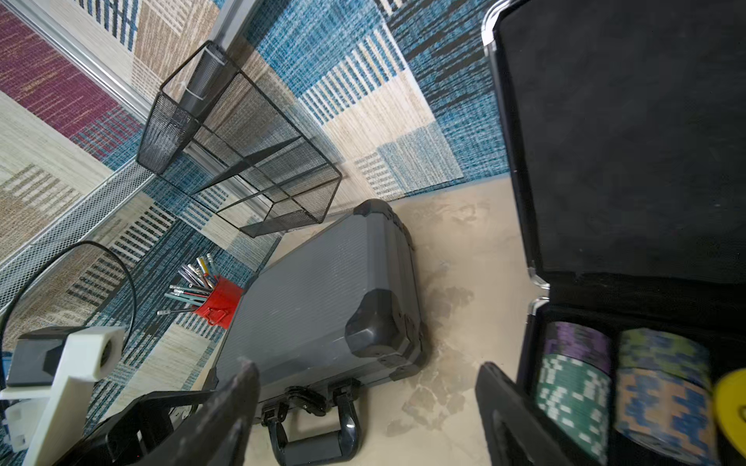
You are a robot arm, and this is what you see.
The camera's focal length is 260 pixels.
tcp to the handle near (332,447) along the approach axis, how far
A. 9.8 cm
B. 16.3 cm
A. 9.8 cm
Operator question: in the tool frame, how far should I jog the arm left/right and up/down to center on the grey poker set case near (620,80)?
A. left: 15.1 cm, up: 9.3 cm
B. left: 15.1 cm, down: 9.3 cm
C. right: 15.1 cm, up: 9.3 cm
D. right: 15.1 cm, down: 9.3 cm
C. right: 15.1 cm, up: 9.3 cm
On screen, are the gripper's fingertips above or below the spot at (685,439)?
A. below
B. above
B. above
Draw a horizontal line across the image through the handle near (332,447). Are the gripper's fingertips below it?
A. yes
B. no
B. no
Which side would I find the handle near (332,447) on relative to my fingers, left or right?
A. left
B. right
A. left
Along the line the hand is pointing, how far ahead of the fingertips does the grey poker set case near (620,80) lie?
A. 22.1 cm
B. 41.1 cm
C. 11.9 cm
C. 11.9 cm
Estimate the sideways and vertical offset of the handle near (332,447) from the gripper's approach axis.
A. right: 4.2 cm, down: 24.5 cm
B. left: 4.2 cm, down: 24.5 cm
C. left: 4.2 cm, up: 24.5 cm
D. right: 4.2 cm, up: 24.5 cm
B. left: 4.2 cm, down: 24.5 cm
